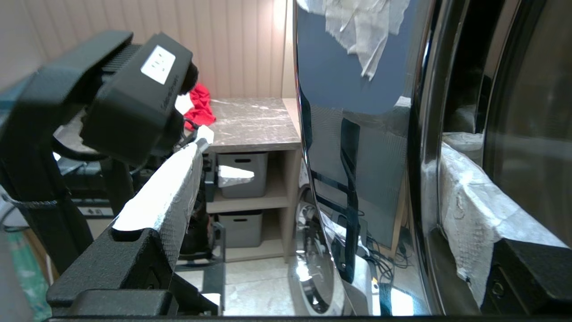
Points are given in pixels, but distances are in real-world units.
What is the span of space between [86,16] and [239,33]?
2.288 feet

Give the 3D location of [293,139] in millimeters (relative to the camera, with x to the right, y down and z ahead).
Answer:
(24, -100, 1340)

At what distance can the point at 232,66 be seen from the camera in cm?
158.1

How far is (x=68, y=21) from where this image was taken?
1320 millimetres

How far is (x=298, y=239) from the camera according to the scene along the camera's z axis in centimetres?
135.9

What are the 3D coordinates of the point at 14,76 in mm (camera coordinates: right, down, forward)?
(-1159, -361, 1223)

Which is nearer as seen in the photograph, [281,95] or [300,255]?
[300,255]

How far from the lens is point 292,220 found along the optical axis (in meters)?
1.58

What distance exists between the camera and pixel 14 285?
1.21 meters

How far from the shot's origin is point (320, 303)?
3.795ft

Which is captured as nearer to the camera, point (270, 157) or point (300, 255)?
point (300, 255)

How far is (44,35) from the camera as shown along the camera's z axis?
1.33 m

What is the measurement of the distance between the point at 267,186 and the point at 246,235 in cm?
33.2

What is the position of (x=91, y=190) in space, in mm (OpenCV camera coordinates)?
(-373, 56, 550)

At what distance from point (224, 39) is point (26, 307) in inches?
60.19

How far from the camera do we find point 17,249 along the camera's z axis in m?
1.20

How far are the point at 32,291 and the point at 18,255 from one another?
0.615 ft

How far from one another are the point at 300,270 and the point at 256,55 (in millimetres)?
1119

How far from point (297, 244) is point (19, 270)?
3.899ft

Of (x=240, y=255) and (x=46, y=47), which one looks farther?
(x=240, y=255)

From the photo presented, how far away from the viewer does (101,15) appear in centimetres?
133.4
